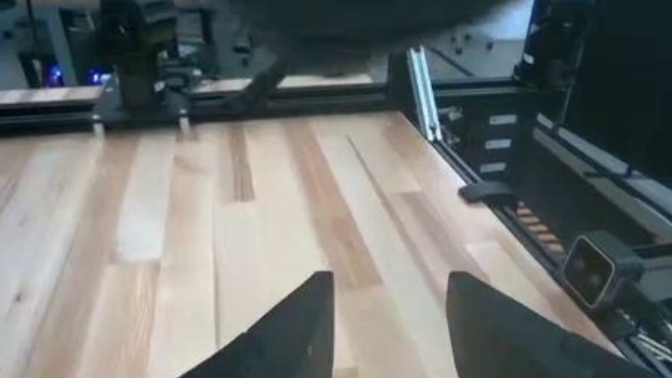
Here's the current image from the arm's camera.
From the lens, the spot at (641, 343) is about 321 millimetres away.
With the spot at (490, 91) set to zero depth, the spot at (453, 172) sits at -191 millimetres.
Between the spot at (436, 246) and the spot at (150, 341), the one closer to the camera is the spot at (150, 341).
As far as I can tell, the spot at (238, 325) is 349 millimetres from the camera.
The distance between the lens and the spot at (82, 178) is 536 millimetres.
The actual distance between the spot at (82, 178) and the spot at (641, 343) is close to 550 millimetres.
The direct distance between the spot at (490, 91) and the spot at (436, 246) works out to 408 millimetres.
